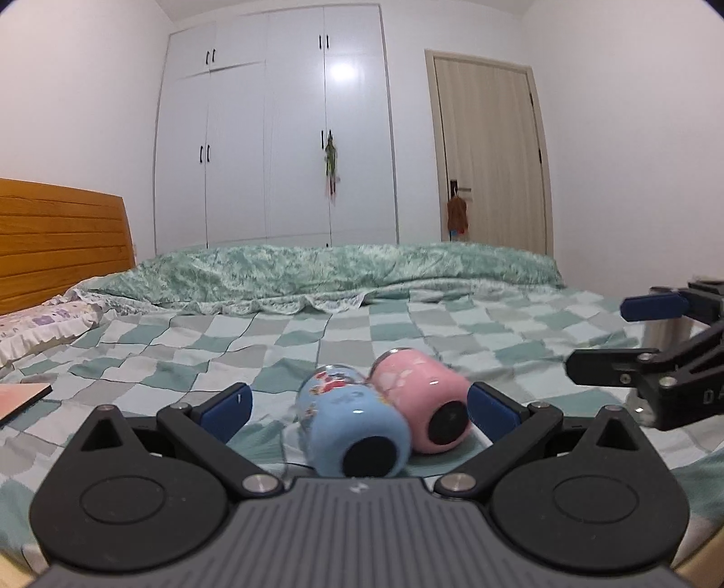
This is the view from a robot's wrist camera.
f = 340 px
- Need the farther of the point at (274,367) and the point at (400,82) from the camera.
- the point at (400,82)
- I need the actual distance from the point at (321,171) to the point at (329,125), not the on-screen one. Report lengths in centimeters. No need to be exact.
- ~34 centimetres
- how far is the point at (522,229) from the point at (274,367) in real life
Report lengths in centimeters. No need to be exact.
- ~229 centimetres
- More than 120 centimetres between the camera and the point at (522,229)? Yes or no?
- yes
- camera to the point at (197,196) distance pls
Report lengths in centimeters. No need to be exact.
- ~208 centimetres
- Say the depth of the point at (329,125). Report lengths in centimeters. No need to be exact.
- ~206 centimetres
